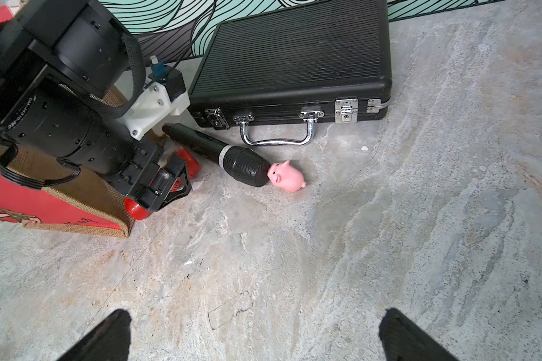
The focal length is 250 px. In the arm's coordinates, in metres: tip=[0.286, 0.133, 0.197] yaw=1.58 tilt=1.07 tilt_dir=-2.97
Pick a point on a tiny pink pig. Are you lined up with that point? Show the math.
Tiny pink pig: at (286, 177)
Spot straight below the gripper: (307, 346)
Gap right in the image: about -0.003 m
Gap up in the image: about 0.170 m
Image right, in the arm's axes = (cos(yaw), sin(yaw)) = (cos(1.58), sin(1.58)) = (-0.009, 1.000)
Image up, in the arm's axes = (-sin(yaw), cos(yaw)) = (-1.000, -0.009)
Move = gap right * image right + gap up * image up = -0.003 * (-0.009, 1.000) + 0.170 * (-1.000, -0.009) = (-0.170, -0.005) m
Target = tip + move = (0.286, 0.133) + (-0.170, -0.005) = (0.116, 0.128) m
Length of the move = sqrt((-0.170)^2 + (-0.005)^2) = 0.170 m
Lined up (within 0.02 m)? 0.170 >= 0.02, so no
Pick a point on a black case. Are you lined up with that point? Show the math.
Black case: at (289, 62)
Spot straight below the gripper: (307, 346)
Gap right in the image: about 0.020 m, after correcting for the viewing angle (in raw pixels, the point is left of the landing spot)
Gap up in the image: about 0.334 m
Image right, in the arm's axes = (cos(yaw), sin(yaw)) = (cos(1.58), sin(1.58)) = (-0.009, 1.000)
Image up, in the arm's axes = (-sin(yaw), cos(yaw)) = (-1.000, -0.009)
Move = gap right * image right + gap up * image up = 0.020 * (-0.009, 1.000) + 0.334 * (-1.000, -0.009) = (-0.334, 0.017) m
Target = tip + move = (0.286, 0.133) + (-0.334, 0.017) = (-0.048, 0.150) m
Length of the move = sqrt((-0.334)^2 + 0.017^2) = 0.334 m
Lined up (within 0.02 m)? 0.334 >= 0.02, so no
